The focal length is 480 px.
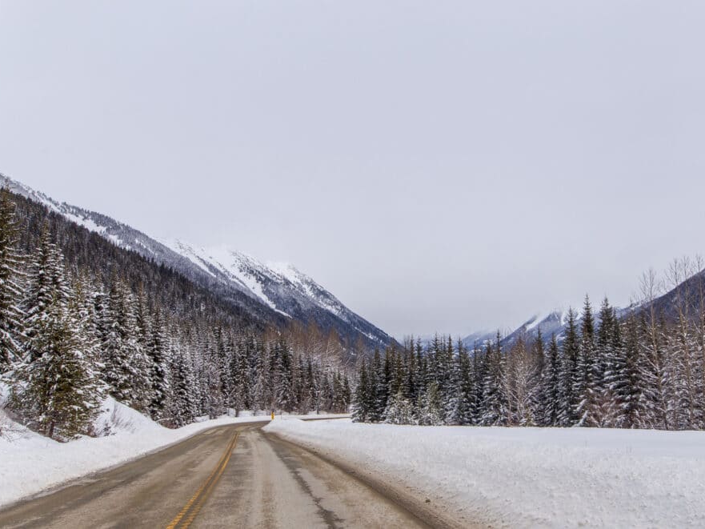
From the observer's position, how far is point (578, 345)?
47.8m

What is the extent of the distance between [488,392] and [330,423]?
98.0 feet

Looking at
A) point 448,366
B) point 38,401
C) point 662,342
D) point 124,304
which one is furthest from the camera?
point 448,366

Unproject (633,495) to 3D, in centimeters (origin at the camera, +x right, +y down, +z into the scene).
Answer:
(421, 346, 708)

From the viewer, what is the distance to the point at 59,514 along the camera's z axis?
32.5ft

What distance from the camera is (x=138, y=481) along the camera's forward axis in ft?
46.9

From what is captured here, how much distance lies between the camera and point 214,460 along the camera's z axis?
19713 mm

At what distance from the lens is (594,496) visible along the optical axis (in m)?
7.63

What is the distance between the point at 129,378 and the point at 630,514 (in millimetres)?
46272

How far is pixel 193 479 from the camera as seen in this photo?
14304 mm

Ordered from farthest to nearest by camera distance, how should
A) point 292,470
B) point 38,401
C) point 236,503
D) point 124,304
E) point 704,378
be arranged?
1. point 124,304
2. point 704,378
3. point 38,401
4. point 292,470
5. point 236,503

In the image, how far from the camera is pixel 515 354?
65804 mm

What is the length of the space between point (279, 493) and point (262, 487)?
1.12m

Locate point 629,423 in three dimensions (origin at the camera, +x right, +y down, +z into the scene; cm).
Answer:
(2208, 1269, 3767)

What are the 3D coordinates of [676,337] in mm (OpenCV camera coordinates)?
(24432, 5495, 35483)

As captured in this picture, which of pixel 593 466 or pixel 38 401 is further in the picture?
pixel 38 401

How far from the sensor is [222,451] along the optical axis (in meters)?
23.9

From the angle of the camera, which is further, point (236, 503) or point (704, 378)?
point (704, 378)

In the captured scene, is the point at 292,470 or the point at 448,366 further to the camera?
the point at 448,366

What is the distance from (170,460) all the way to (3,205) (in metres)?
23.2

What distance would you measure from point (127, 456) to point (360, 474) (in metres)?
13.0

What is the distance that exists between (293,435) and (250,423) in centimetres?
3188

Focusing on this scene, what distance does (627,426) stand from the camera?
1497 inches
